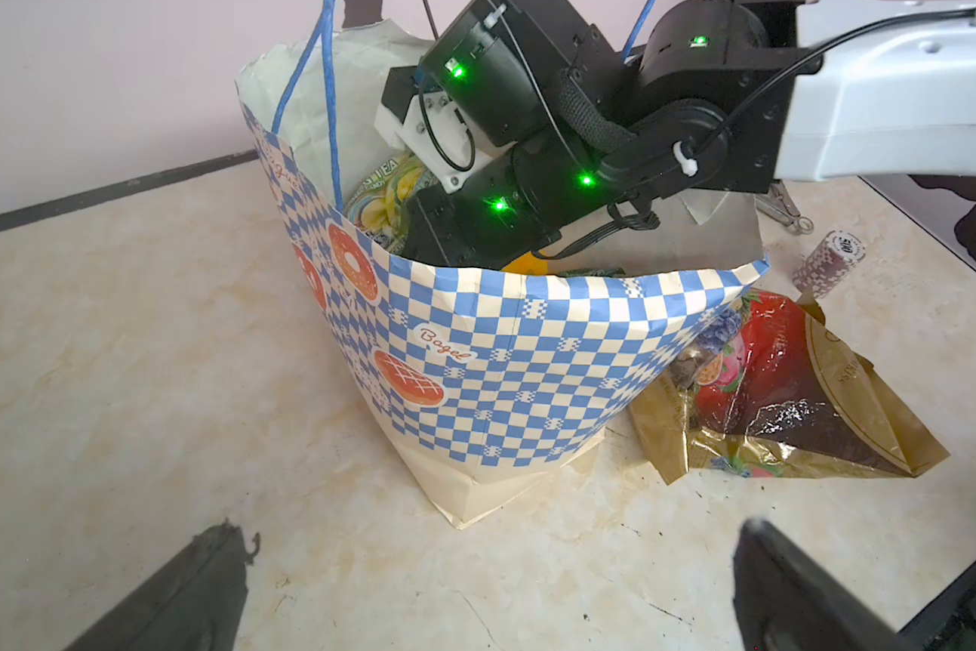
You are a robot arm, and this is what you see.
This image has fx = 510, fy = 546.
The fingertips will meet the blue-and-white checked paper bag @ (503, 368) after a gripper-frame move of 1.3 centimeters to the right, 8.6 centimeters down and 16.6 centimeters forward.
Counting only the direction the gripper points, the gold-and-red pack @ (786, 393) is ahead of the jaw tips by 28.1 centimeters.
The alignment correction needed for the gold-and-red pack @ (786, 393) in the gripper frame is 26.3 centimeters to the right and 19.9 centimeters down.
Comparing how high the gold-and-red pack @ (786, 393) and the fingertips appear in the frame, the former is higher.
